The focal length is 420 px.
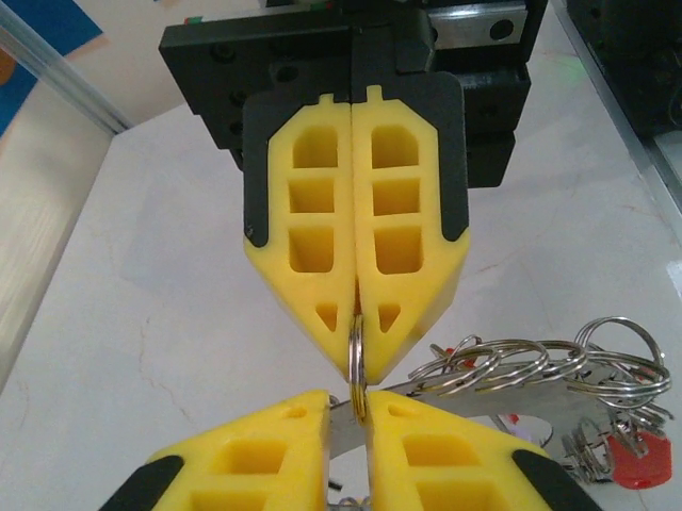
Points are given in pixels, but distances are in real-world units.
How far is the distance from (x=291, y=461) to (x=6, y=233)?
712 millimetres

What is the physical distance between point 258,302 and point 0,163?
0.50 metres

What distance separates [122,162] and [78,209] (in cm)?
10.8

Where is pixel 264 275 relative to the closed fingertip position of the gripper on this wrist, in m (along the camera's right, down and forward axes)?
(-0.019, -0.030, 0.002)

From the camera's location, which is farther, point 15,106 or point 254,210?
point 15,106

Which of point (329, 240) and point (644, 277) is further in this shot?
point (644, 277)

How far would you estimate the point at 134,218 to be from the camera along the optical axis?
0.58 m

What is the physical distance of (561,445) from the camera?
174mm

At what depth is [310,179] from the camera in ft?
0.32

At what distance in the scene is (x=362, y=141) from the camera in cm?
9.5

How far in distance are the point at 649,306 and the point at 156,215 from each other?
54.0cm

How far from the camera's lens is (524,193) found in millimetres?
334

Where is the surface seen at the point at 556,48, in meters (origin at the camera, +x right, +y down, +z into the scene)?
(0.206, -0.198, 0.397)

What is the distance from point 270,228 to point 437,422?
5.4cm

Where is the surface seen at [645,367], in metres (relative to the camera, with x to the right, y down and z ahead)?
(0.099, 0.037, 0.135)

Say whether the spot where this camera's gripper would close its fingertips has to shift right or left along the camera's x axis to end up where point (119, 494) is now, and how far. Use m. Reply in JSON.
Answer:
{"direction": "left", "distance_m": 0.031}

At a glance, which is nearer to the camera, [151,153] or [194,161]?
[194,161]

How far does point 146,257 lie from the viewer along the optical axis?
20.53 inches

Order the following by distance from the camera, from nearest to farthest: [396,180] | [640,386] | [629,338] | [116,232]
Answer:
[396,180] < [640,386] < [629,338] < [116,232]

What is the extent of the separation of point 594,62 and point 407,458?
424 mm

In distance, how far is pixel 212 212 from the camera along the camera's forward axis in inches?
19.92

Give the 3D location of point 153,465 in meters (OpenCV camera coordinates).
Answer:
(-0.027, 0.031, 0.061)

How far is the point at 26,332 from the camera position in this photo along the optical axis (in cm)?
57.6

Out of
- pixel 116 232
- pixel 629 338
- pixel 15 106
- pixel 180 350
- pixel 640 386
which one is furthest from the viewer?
pixel 15 106

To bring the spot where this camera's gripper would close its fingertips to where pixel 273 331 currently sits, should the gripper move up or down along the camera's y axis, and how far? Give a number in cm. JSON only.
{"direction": "down", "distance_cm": 3.4}

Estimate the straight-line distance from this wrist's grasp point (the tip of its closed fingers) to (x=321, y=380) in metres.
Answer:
0.24

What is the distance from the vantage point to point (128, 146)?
71.1 centimetres
